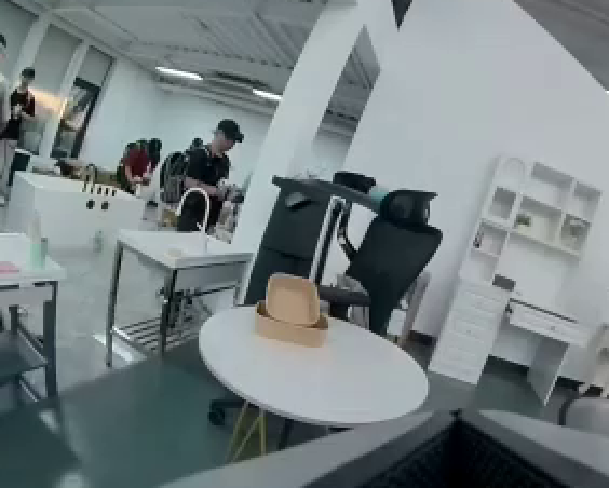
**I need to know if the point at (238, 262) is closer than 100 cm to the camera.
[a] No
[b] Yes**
[a]

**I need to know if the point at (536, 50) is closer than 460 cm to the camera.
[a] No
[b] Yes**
[b]

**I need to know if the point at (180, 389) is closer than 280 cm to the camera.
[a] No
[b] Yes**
[b]

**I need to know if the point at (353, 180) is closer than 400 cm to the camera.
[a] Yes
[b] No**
[a]

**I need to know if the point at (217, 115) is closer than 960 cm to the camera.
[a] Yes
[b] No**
[a]

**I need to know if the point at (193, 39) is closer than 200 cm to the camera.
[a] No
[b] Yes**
[a]

